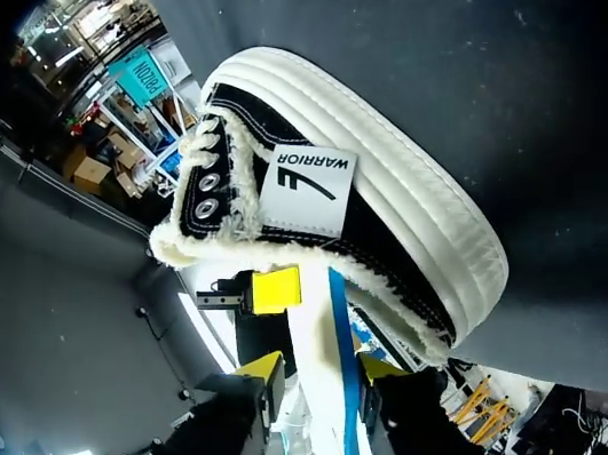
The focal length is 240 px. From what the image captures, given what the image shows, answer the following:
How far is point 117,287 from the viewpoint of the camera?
2.220m

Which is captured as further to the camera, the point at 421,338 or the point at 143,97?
the point at 143,97

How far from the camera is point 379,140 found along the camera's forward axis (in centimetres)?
8.7

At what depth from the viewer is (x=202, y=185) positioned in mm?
111

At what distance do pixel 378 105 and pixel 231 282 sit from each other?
18.8 centimetres

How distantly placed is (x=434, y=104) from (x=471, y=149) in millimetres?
20

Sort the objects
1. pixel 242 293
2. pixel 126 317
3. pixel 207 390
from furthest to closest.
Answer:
pixel 126 317, pixel 242 293, pixel 207 390

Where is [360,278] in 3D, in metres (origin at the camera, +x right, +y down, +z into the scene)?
(0.020, 0.018, 0.082)

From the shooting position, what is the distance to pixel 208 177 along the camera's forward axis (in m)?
0.113

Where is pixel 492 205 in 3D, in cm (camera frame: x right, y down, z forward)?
(7.0, -1.1, 6.9)

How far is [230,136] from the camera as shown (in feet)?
0.395

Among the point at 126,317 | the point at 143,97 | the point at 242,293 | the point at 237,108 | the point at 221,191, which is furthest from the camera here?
the point at 126,317

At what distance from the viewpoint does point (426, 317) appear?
74 millimetres

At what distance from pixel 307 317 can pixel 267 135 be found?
9.0cm

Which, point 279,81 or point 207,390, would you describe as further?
point 279,81

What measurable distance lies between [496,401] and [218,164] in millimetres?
3496

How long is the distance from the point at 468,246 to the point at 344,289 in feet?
0.178

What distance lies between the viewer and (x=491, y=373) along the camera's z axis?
1.699 metres

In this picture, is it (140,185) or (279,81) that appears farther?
(140,185)

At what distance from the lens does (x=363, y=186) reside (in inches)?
3.38

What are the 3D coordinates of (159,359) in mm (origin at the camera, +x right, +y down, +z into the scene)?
(-1746, 1482, 2154)

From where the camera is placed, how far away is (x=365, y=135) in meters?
0.089

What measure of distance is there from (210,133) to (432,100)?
12.2cm
